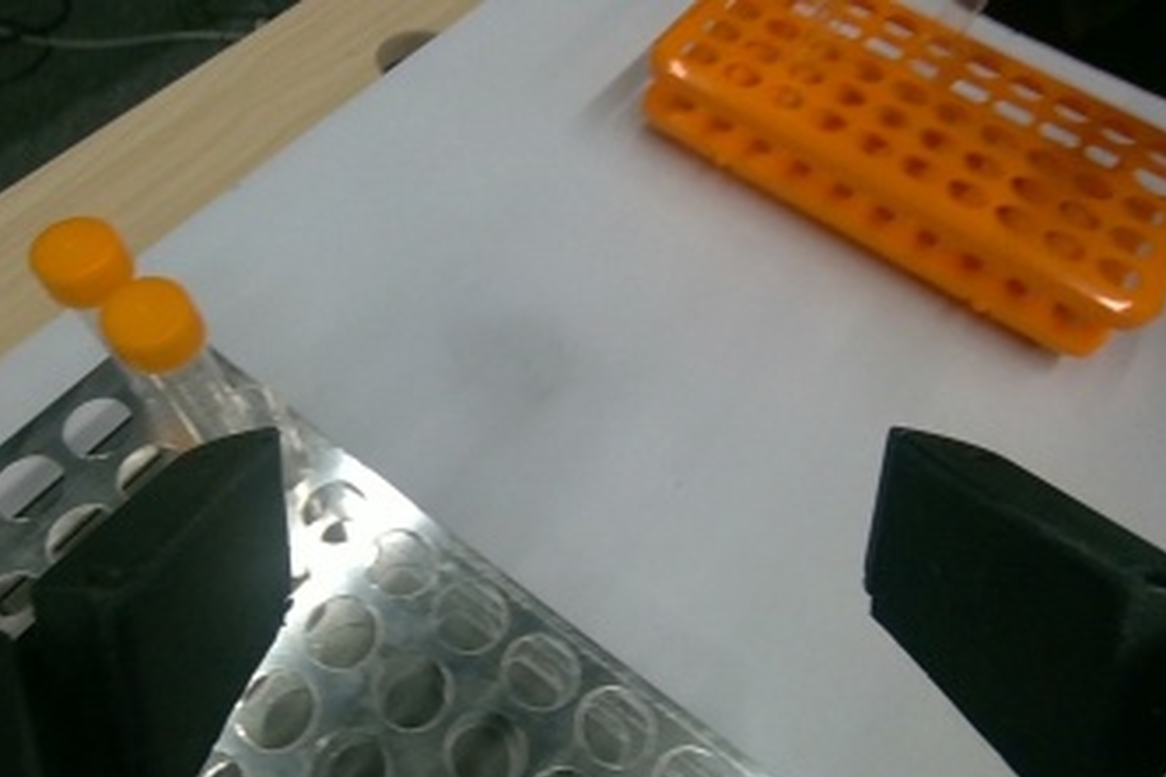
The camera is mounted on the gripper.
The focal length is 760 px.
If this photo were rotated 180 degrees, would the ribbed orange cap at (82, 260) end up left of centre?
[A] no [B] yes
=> A
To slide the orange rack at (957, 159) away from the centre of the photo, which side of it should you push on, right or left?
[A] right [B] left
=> B
